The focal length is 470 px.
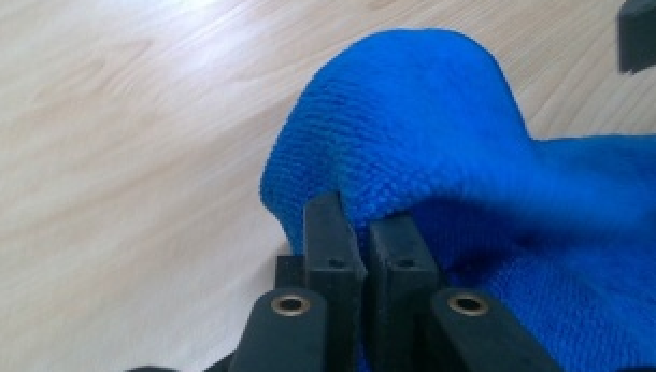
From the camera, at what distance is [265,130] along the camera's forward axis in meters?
0.205

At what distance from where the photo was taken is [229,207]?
0.181m

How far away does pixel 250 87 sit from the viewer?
0.219 meters

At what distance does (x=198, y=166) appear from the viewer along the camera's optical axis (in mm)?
191

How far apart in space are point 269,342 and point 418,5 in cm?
24.8

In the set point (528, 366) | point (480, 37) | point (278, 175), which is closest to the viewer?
point (528, 366)

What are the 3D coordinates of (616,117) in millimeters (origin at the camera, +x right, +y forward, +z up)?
(137, 231, 33)

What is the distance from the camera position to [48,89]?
0.206 meters

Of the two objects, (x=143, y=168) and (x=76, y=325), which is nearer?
(x=76, y=325)

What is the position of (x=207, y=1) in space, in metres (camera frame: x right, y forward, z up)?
(-0.066, 0.254, 0.100)

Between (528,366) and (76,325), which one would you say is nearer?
(528,366)

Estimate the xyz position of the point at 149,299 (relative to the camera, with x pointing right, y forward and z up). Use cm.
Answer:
(-6.2, 15.6, -3.9)

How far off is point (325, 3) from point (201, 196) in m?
0.141

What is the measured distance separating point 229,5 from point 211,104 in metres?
0.074

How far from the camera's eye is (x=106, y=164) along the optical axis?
0.612 ft

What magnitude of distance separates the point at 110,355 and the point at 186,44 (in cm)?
15.4

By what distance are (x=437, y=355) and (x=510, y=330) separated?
0.011 metres

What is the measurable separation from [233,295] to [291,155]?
0.061 meters

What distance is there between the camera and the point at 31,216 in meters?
0.169

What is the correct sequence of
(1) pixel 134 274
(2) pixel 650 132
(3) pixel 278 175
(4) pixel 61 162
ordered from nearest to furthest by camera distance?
1. (3) pixel 278 175
2. (1) pixel 134 274
3. (4) pixel 61 162
4. (2) pixel 650 132

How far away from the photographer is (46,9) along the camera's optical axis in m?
0.238

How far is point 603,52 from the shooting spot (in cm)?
26.0
